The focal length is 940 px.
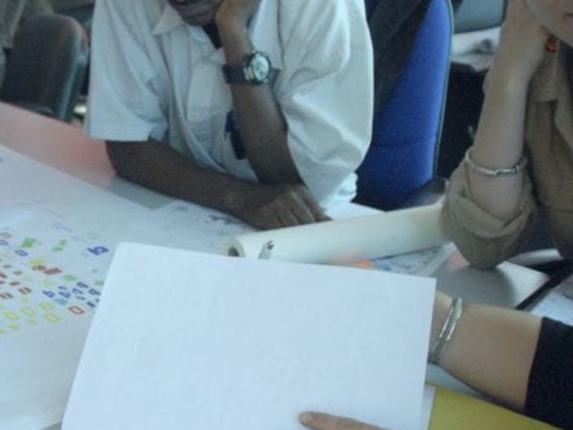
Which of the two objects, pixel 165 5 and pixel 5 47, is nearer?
pixel 165 5

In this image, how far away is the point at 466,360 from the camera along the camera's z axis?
1043mm

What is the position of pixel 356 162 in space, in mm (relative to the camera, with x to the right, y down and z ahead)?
(120, -93, 1691)

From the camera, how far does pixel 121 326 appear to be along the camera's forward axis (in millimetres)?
935

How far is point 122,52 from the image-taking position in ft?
5.76

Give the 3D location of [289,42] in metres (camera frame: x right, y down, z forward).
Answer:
(0.00, -0.31, 1.69)

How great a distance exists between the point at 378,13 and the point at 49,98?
1.02 m

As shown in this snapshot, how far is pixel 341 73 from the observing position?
1689 mm

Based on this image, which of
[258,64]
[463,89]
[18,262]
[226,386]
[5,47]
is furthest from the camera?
[5,47]

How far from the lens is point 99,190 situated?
1.56 meters

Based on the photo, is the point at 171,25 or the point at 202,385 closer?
the point at 202,385

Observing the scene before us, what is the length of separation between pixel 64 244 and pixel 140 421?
0.49 metres

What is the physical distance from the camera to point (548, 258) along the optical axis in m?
1.53

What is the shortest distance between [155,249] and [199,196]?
0.55 meters

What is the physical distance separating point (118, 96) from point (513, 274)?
30.7 inches

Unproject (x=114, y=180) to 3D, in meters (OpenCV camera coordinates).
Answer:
(-0.30, -0.06, 1.62)

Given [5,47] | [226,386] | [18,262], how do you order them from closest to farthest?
[226,386], [18,262], [5,47]

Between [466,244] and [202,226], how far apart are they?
1.26ft

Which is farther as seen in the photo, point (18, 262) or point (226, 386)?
point (18, 262)

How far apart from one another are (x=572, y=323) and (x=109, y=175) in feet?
2.67

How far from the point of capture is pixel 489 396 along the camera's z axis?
3.40ft

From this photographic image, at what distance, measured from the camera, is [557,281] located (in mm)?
1360

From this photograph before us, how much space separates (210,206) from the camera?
1523 mm
